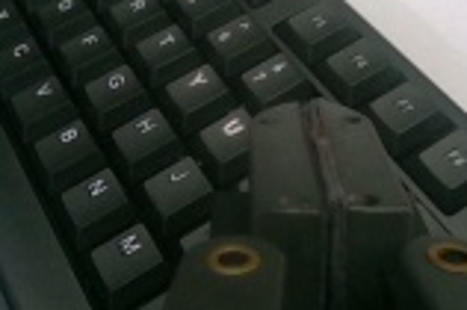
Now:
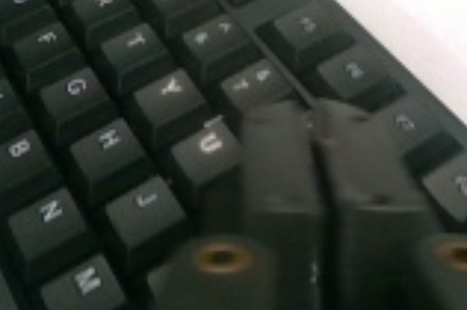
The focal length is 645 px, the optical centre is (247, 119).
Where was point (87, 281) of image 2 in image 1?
[129, 246]
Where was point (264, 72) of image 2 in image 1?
[280, 64]
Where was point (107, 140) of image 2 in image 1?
[144, 126]
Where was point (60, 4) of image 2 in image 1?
[99, 10]
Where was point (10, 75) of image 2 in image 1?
[58, 73]
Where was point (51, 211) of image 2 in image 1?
[98, 187]
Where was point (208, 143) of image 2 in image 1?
[231, 127]
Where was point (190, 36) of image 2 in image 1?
[214, 35]
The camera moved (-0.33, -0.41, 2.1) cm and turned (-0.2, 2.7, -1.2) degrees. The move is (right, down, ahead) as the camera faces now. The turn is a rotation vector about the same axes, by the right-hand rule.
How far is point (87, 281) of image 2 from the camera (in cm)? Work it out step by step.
In image 1: (129, 246)
Lens distortion: small
With the camera's turn undone = (129, 246) rotated by (0.2, -2.7, 1.2) degrees = (95, 242)
Parallax in y = 242 - 281 = -39 px
Pixels from centre = 242 - 119 = 123 px
Depth = (focal length * move down - pixels from centre * move ahead) / parallax = (645 * (-0.41) - 123 * 2.1) / (-39) = (-264.45 - 258.3) / (-39) = -522.75 / (-39) = 13.4 cm
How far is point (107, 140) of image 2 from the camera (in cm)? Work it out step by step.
In image 1: (144, 126)
Lens distortion: small
With the camera's turn undone = (144, 126) rotated by (0.2, -2.7, 1.2) degrees = (112, 121)
Parallax in y = 121 - 140 = -19 px
Pixels from centre = 121 - 119 = 2 px
Depth = (focal length * move down - pixels from centre * move ahead) / parallax = (645 * (-0.41) - 2 * 2.1) / (-19) = (-264.45 - 4.2) / (-19) = -268.65 / (-19) = 14.1 cm
